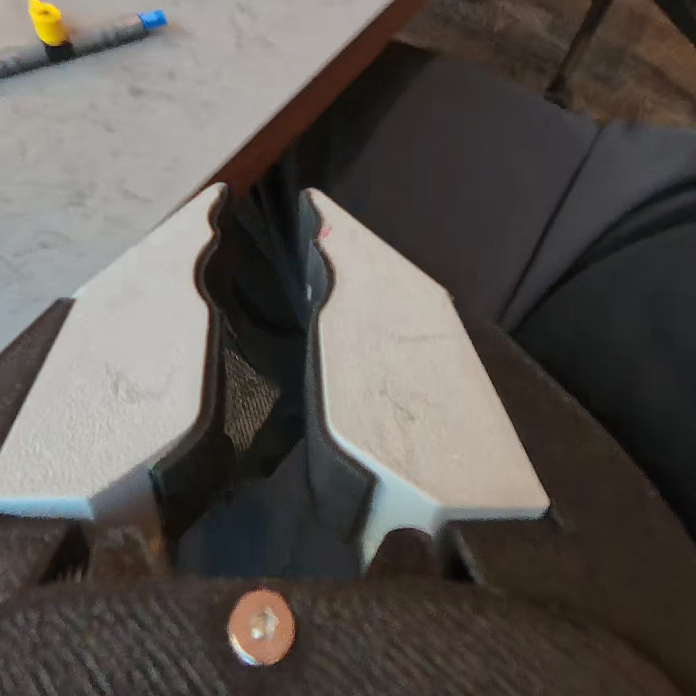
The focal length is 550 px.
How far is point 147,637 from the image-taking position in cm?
5.3

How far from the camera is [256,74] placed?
0.539 ft

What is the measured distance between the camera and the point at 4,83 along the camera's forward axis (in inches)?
5.53

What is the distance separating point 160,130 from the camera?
149mm

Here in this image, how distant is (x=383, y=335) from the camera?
0.090 meters

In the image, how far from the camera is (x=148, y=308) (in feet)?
0.291

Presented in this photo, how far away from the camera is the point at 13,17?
147 mm
